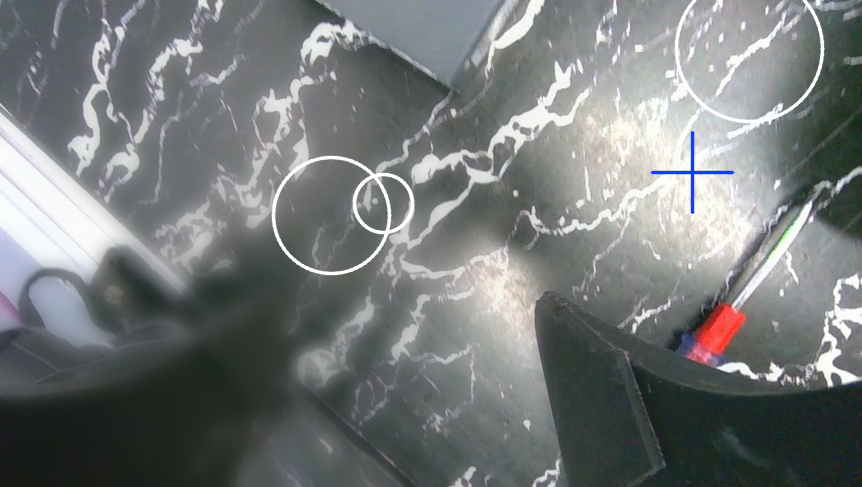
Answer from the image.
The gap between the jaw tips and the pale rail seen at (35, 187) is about 40 cm.
